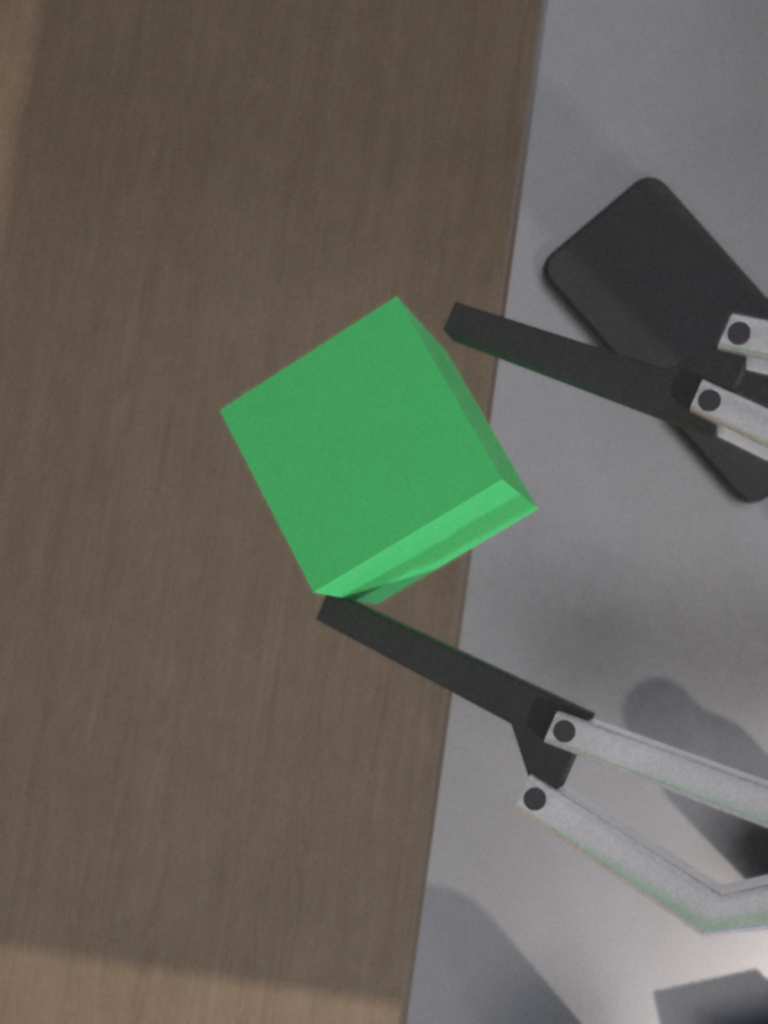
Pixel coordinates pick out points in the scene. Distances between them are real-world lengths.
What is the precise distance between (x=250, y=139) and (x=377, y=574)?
101.7 cm

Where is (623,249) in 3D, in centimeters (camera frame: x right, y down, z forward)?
(10.8, -11.9, 54.1)

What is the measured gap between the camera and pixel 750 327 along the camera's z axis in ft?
0.798

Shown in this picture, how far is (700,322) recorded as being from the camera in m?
0.539

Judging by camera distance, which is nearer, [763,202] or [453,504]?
[453,504]

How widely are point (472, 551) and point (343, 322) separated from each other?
67.6cm

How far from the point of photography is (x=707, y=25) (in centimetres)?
55.7

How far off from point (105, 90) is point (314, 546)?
3.523 feet

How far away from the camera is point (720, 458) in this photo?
534 mm

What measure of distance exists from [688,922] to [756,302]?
1.212 feet

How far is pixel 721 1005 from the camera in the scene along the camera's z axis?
52.5 cm

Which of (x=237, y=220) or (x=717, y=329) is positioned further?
(x=237, y=220)

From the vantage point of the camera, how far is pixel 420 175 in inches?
46.83

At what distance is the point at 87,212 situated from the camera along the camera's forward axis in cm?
118.7

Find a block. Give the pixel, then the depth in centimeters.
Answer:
(376, 458), 24.6 centimeters

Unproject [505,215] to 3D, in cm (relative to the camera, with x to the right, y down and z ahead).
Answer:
(12.0, -29.4, 118.7)

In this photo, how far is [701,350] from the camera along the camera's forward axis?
0.538 m

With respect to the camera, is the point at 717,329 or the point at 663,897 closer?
the point at 663,897
